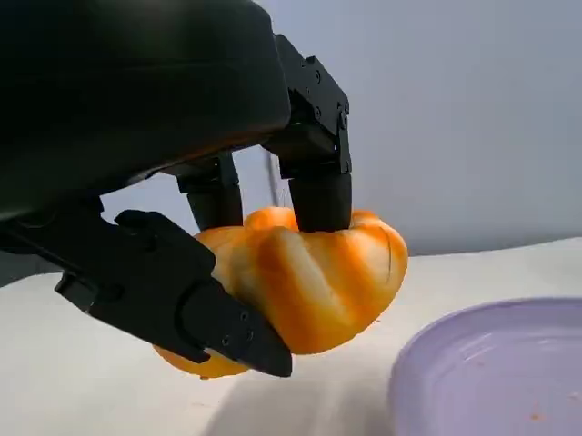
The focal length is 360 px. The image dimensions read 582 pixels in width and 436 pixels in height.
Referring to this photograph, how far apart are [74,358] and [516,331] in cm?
33.3

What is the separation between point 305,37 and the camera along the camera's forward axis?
391 millimetres

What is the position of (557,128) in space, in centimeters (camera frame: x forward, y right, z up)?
(36.6, 27.1, 9.5)

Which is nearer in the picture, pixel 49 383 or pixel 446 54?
pixel 49 383

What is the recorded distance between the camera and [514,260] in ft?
1.155

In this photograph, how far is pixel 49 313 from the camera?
0.420m

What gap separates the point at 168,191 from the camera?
493 millimetres

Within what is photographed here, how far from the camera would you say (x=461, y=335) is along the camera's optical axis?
0.201 meters

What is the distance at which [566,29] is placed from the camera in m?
0.343

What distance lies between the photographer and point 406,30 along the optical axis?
36.9 cm

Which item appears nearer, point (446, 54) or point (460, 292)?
point (460, 292)

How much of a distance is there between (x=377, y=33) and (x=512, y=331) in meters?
0.315

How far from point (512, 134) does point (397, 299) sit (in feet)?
0.730

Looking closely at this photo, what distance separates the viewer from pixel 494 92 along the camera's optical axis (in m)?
0.368

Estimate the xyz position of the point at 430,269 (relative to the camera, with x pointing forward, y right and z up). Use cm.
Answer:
(36.1, 13.6, -5.1)

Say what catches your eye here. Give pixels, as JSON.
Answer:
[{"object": "bread", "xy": [305, 276]}]

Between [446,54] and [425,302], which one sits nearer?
[425,302]

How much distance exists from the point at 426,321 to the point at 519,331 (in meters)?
0.073
